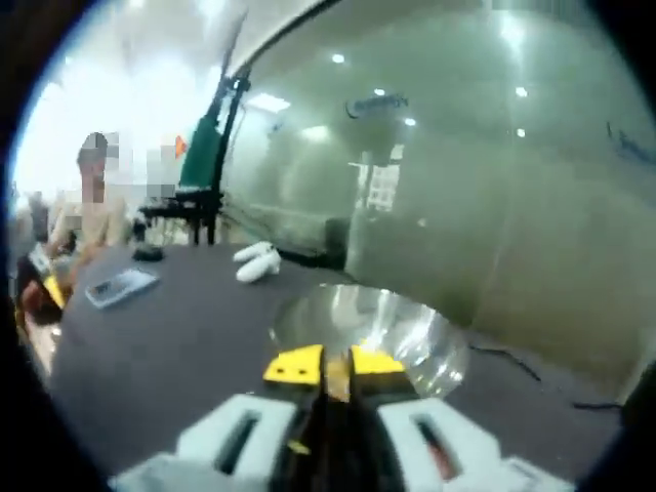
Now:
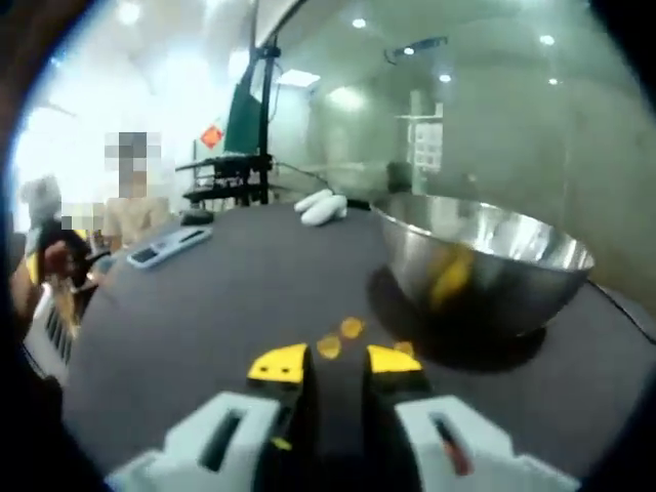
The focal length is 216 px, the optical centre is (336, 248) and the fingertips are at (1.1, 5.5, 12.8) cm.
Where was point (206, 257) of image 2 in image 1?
[157, 302]
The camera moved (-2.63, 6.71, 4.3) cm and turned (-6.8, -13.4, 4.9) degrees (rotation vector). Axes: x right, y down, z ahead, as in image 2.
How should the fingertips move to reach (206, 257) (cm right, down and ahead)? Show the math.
In image 1: (157, 302)
Lens distortion: too large to triangulate
Depth ≈ 26.5 cm
Right of the camera ≈ -18.4 cm
Down from the camera ≈ 1.3 cm
Offset = (right, down, depth) − fingertips = (-18.4, 1.3, 26.5) − (1.1, 5.5, 12.8) = (-19.5, -4.2, 13.7) cm
Between the fingers? no
